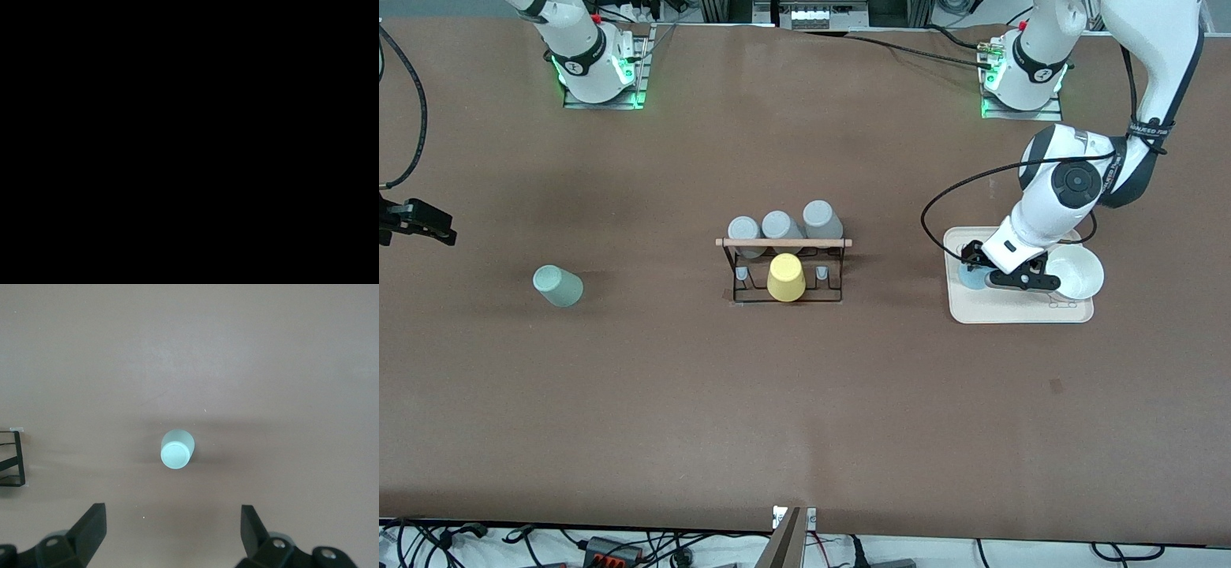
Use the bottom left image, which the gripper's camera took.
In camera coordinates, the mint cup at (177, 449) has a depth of 441 mm.
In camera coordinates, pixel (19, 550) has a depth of 573 mm.
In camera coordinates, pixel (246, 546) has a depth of 133 mm.
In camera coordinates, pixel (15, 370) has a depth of 499 mm.
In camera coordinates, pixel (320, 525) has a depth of 559 mm.
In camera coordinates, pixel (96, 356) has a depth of 493 mm.
